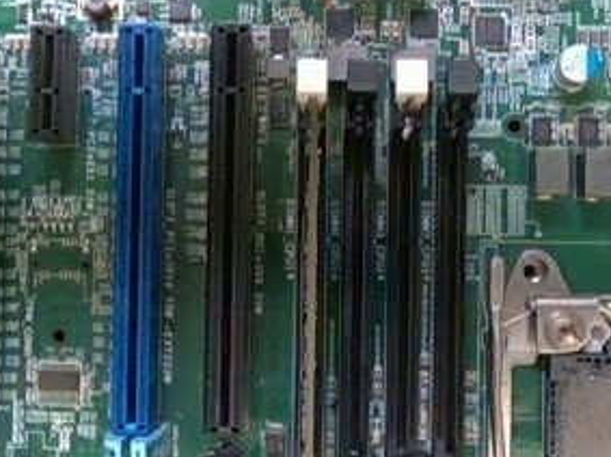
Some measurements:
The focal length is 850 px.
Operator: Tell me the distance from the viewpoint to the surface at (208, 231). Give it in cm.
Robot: 18.9 cm
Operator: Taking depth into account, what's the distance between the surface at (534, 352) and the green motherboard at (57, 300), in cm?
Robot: 10.8 cm
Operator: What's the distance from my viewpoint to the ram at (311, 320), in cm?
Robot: 18.9 cm
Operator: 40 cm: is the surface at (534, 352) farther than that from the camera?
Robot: No
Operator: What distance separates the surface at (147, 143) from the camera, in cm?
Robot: 18.6 cm
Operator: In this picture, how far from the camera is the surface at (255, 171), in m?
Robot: 0.193 m
